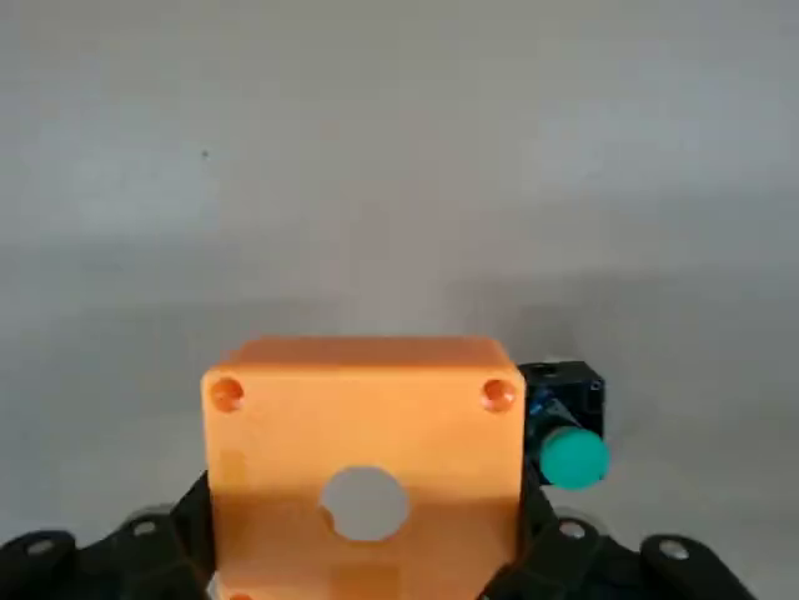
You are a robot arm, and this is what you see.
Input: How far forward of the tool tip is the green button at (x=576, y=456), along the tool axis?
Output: Approx. 11.3 centimetres.
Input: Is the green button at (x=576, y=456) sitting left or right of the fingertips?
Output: Right.
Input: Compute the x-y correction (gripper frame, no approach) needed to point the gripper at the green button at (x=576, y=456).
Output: 10.5 centimetres right, 4.8 centimetres down.
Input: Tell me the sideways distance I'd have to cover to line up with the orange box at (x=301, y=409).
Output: 1.5 centimetres left.
